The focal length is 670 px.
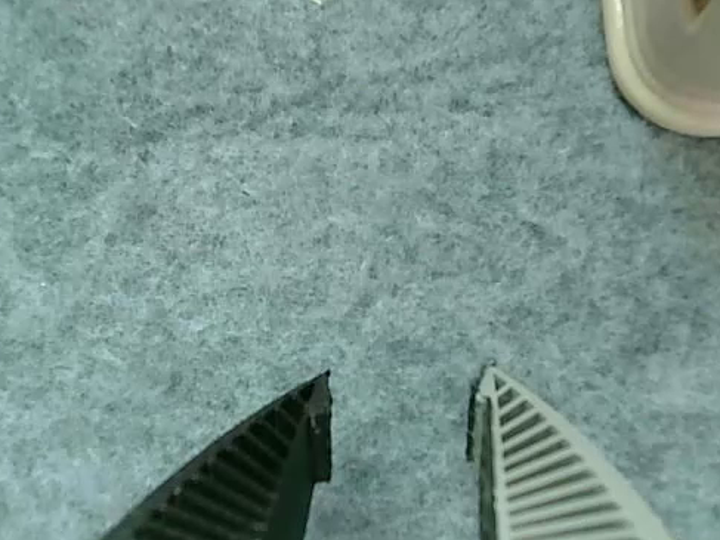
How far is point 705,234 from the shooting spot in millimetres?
121

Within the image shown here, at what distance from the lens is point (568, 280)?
12.4cm

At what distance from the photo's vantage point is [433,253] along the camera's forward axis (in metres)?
0.128

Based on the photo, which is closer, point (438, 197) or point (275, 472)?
point (275, 472)

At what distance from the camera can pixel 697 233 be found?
12.1 centimetres

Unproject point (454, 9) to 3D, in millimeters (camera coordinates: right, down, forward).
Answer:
(18, -50, 132)

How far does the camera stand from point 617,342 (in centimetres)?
12.1

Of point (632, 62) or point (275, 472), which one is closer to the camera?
point (275, 472)

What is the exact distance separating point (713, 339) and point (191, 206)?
0.333 ft

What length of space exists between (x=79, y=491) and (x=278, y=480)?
0.061 metres

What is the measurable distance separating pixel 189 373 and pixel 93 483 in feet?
0.096

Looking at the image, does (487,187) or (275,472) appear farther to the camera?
(487,187)

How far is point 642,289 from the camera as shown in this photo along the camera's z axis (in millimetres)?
121

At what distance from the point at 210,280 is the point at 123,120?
38 mm

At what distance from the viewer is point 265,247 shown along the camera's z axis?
0.132 metres

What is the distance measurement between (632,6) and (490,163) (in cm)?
3.6

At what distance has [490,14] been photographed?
13.1cm

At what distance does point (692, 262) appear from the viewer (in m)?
0.121

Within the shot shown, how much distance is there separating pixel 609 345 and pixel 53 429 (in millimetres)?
110

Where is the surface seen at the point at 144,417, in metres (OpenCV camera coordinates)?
(-0.043, 0.029, 0.133)

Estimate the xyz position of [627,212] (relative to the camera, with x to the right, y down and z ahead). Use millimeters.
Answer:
(49, -11, 123)
